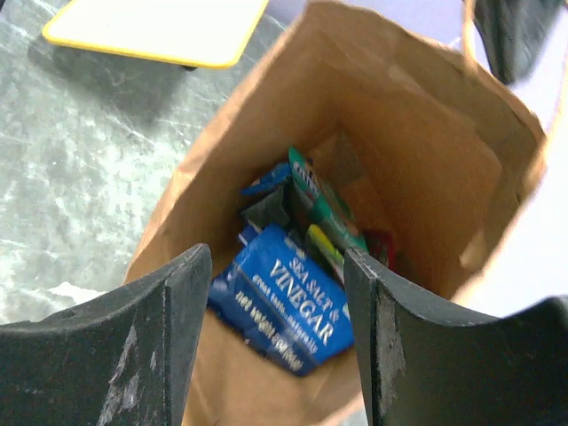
**How far do I shift left or right to line up with the bag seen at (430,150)? Round it.**
11 cm to the right.

**my fingertips and the blue packet seen at (272,295), less than 25 cm apart? (Y/N)**
Y.

**After going 7.4 cm forward, am I still short of the bag? (Y/N)**
Y.

